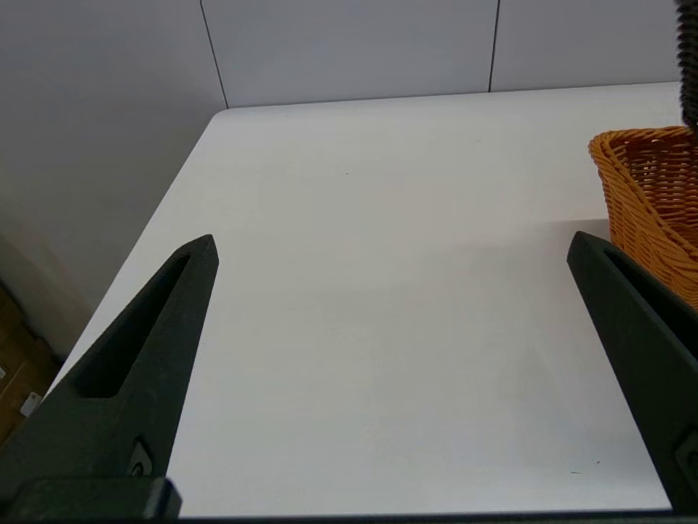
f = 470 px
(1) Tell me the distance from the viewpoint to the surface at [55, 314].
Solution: The depth is 106 cm.
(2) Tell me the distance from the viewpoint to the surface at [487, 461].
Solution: The depth is 28 cm.
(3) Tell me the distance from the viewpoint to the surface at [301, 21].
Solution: The depth is 66 cm.
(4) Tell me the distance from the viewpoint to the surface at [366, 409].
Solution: The depth is 31 cm.
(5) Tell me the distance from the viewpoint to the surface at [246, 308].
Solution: The depth is 40 cm.
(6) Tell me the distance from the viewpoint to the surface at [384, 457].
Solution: The depth is 29 cm.
